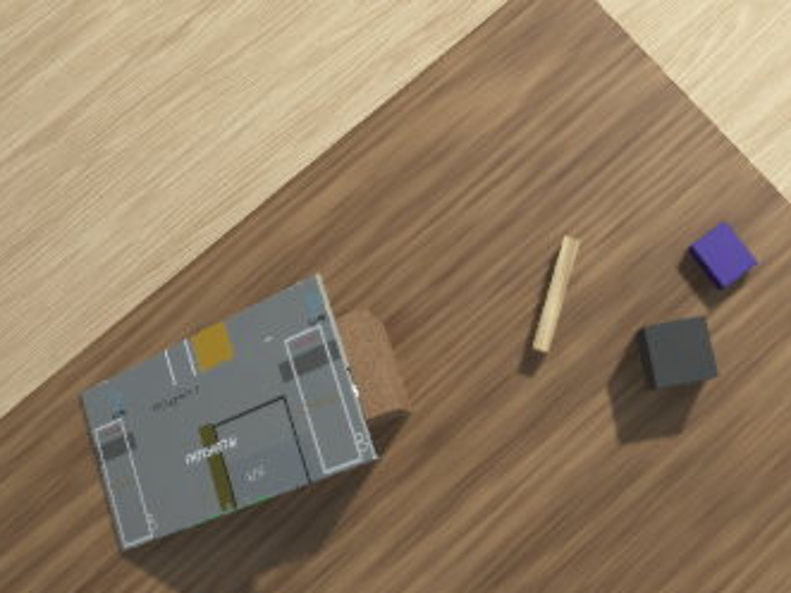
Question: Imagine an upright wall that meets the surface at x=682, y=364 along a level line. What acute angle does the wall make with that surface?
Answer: approx. 90 degrees

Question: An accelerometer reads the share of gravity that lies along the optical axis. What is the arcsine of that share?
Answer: approx. 80 degrees

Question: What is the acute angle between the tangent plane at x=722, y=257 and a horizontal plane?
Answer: approx. 1 degree

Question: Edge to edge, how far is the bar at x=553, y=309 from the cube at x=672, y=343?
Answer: approx. 2.3 inches

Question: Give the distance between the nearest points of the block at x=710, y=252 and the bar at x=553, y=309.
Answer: approx. 3.2 inches

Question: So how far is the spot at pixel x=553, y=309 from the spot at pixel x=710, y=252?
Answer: approx. 4.8 inches

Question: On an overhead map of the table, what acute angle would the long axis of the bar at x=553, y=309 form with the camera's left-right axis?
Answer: approx. 72 degrees

